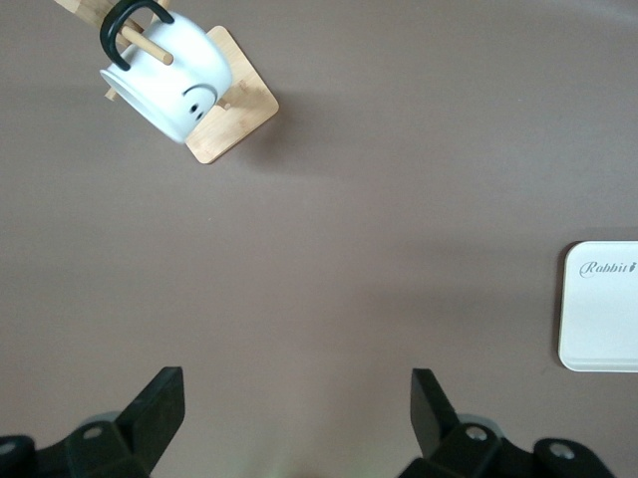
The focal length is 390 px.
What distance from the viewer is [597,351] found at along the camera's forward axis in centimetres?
64.0

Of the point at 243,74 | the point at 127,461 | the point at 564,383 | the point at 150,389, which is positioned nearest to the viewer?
the point at 127,461

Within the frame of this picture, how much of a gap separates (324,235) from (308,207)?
0.05 metres

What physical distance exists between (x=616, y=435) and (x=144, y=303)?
2.789 ft

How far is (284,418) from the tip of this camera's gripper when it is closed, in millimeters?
585

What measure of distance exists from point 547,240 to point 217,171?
1.815 feet

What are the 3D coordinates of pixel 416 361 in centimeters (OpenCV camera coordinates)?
(16.2, 20.4, 66.3)

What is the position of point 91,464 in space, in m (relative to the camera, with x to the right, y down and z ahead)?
(-0.054, 0.052, 0.090)

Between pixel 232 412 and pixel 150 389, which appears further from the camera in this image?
pixel 232 412

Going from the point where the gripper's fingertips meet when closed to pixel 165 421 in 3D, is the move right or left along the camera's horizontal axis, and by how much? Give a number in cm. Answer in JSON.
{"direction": "left", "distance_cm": 4.5}

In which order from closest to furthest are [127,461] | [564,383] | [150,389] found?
[127,461], [150,389], [564,383]

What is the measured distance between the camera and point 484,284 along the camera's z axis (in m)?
0.64

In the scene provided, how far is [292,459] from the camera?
2.291ft

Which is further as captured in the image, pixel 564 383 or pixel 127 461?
pixel 564 383

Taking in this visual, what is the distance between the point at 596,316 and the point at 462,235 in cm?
26.1

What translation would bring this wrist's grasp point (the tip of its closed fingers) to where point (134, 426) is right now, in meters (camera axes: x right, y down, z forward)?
(-0.046, -0.007, -0.050)

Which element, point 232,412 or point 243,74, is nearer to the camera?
point 243,74

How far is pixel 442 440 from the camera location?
111 millimetres

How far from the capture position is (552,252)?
0.63m

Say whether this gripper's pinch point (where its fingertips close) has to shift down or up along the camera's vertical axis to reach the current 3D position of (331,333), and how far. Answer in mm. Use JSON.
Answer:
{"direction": "down", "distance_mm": 92}

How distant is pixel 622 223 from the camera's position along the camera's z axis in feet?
2.02

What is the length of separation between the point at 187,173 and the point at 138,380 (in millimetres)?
385

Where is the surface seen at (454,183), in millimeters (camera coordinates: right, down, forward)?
(213, -96, 623)

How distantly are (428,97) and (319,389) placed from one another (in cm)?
52.4

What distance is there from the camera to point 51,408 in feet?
2.33

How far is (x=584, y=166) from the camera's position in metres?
0.61

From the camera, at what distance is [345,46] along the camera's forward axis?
0.61 meters
